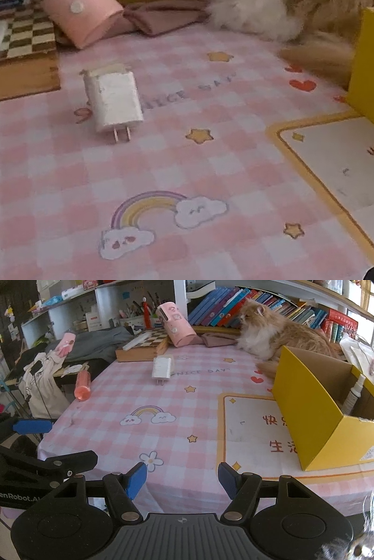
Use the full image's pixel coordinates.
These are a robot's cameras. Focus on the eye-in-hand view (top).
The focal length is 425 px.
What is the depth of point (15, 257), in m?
0.291
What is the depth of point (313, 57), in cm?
52.7
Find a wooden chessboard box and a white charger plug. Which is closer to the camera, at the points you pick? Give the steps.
Wooden chessboard box: at (2, 60), depth ~ 45.6 cm
White charger plug: at (114, 103), depth ~ 38.5 cm
Comparison: 38.5 < 45.6
Answer: white charger plug
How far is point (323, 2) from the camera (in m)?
0.546
